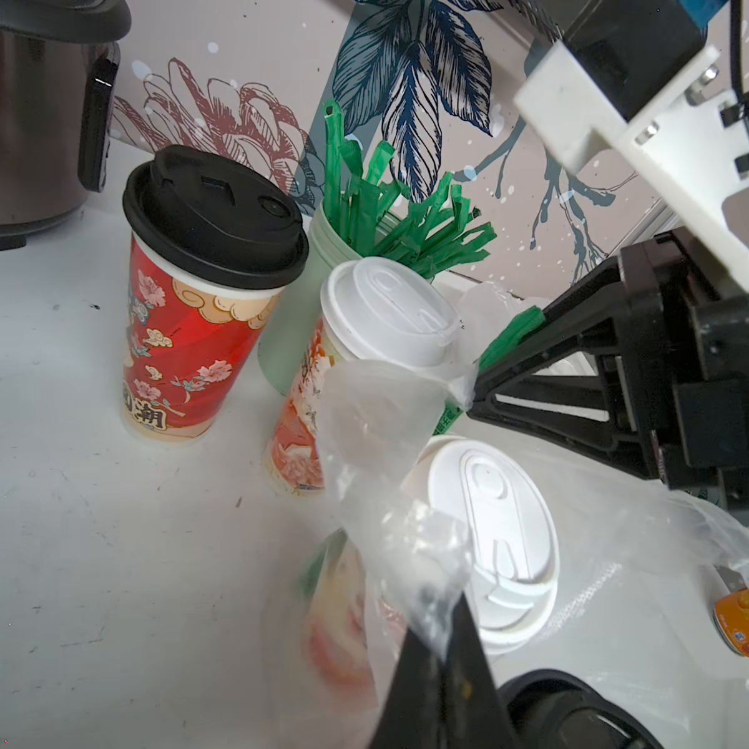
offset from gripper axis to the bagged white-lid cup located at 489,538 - right by 0.020 metres; down by 0.040 metres
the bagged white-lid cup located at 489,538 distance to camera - 0.162 metres
